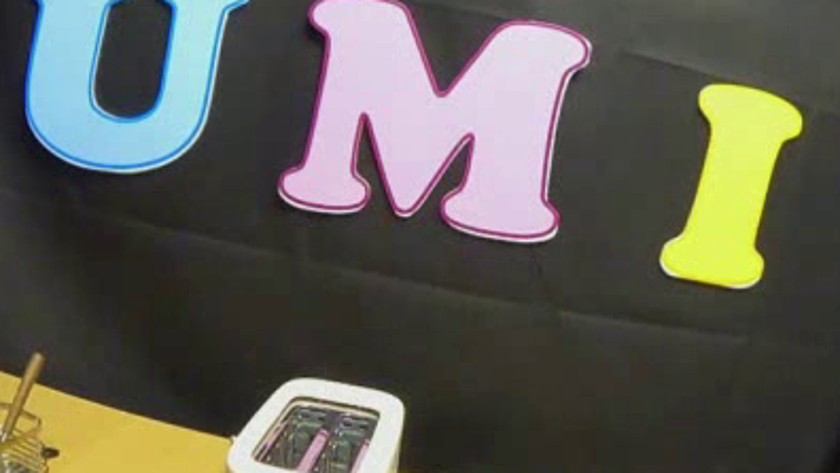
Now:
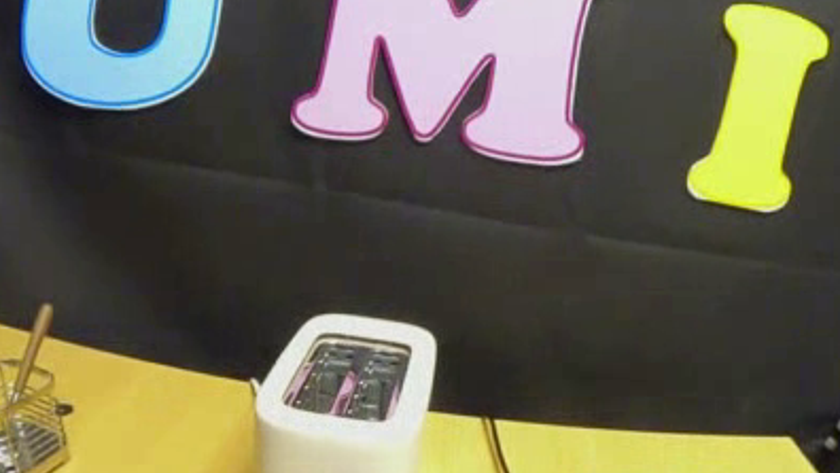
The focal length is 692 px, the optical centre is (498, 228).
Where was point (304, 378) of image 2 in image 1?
[275, 437]
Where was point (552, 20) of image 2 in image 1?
[530, 101]
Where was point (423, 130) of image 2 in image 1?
[403, 206]
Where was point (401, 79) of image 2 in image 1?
[384, 156]
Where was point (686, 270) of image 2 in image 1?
[657, 344]
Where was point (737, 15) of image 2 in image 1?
[712, 96]
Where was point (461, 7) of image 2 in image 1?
[442, 87]
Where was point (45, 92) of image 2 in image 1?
[46, 150]
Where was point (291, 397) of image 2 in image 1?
[262, 454]
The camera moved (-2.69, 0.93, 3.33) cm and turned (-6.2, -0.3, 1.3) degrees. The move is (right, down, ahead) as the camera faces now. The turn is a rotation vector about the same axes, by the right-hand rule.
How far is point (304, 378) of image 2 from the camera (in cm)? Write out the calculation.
In image 1: (275, 437)
Lens distortion: too large to triangulate
Depth ≈ 53.8 cm
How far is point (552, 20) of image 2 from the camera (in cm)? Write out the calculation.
In image 1: (530, 101)
Lens distortion: too large to triangulate
Depth ≈ 85.6 cm
